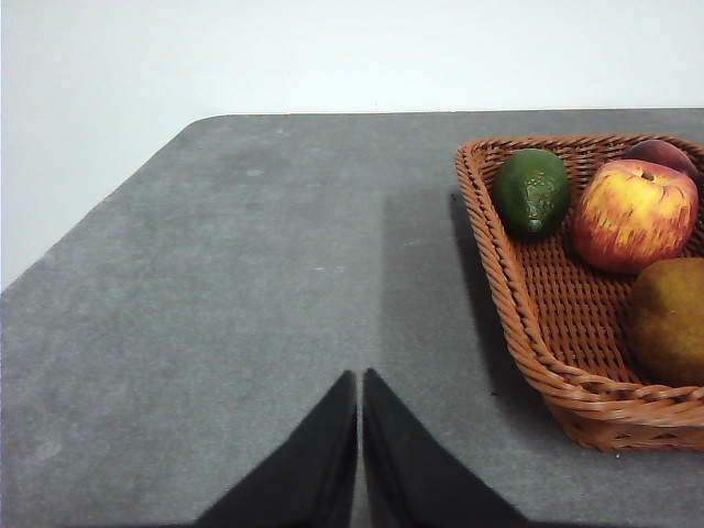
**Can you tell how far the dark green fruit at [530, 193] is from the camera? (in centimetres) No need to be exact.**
35 cm

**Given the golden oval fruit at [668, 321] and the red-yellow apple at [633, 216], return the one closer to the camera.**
the golden oval fruit

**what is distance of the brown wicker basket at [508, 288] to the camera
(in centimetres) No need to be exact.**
25 cm

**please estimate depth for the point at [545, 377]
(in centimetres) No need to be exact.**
20 cm

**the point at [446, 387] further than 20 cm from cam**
yes

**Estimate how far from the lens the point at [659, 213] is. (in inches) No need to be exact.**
12 in

